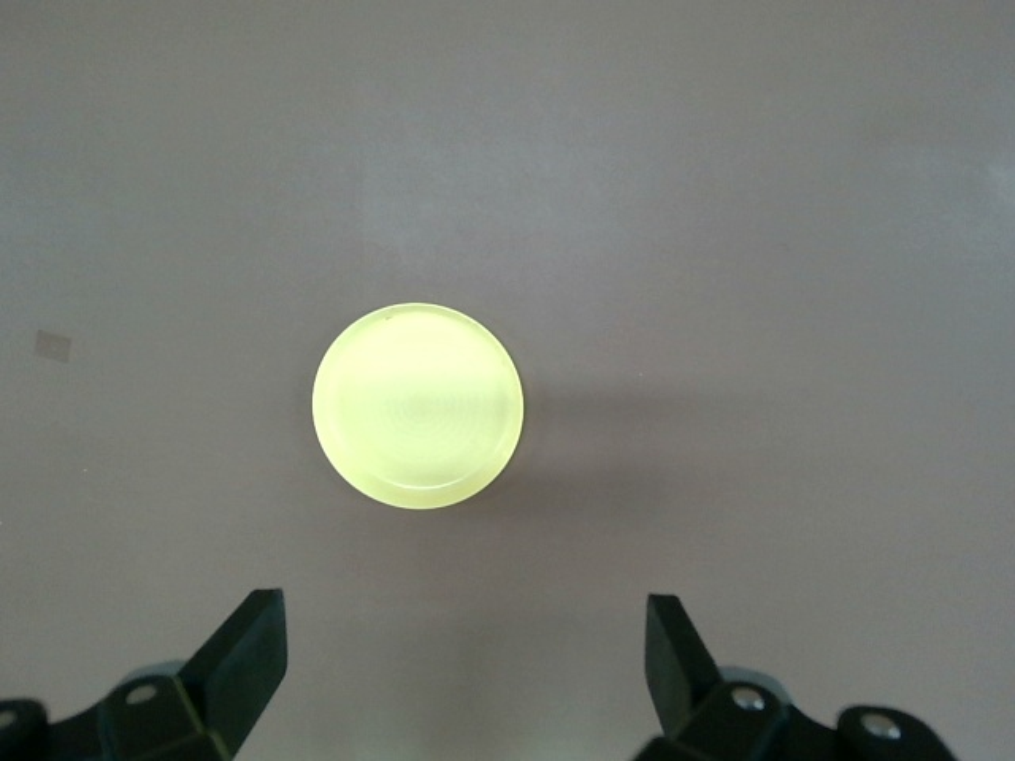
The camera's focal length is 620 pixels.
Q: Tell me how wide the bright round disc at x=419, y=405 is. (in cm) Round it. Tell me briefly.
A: That'd be about 19 cm.
